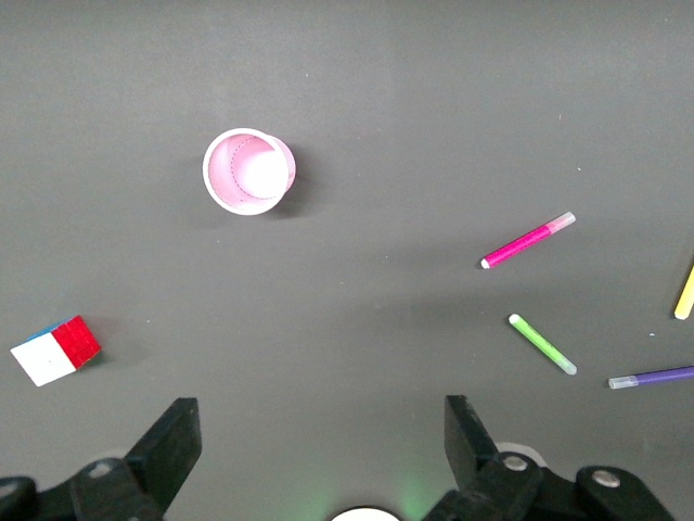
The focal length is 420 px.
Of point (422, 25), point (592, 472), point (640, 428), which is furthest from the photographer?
point (640, 428)

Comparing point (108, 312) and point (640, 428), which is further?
point (640, 428)

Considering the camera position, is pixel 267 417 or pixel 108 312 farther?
pixel 267 417

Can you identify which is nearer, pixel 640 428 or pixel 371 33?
pixel 371 33

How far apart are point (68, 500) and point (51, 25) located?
0.58 metres

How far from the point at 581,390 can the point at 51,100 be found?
2.702 ft

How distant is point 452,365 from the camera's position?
61.6cm

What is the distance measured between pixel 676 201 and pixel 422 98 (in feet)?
1.21

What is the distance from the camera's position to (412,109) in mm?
518

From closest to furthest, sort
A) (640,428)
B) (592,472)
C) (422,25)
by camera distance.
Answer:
(592,472) → (422,25) → (640,428)

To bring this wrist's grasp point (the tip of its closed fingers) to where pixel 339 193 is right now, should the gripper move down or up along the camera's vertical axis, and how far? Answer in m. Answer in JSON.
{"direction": "up", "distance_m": 0.155}

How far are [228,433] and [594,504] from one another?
640mm

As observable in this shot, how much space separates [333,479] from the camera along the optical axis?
2.198 ft

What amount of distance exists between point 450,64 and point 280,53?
20.5 centimetres

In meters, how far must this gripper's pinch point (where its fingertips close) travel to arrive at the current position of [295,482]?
0.59

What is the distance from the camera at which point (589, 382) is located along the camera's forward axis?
0.63m

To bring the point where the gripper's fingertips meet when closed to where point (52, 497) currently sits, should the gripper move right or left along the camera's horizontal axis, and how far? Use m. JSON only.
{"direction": "left", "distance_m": 0.064}

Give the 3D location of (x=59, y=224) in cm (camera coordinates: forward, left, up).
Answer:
(55.1, 38.5, 5.4)

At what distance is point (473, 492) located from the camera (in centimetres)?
9.0

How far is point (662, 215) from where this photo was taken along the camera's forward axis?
0.56 metres

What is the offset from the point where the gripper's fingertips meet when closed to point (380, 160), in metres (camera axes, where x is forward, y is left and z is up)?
(0.370, -0.048, 0.196)

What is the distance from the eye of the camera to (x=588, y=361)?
61.8cm

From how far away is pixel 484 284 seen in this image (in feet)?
1.91

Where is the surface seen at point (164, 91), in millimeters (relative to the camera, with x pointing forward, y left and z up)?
(509, 227, 211)

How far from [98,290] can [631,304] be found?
0.75m

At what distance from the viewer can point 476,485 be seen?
0.10 meters

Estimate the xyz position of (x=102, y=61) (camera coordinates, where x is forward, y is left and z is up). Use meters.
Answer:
(0.498, 0.297, 0.244)
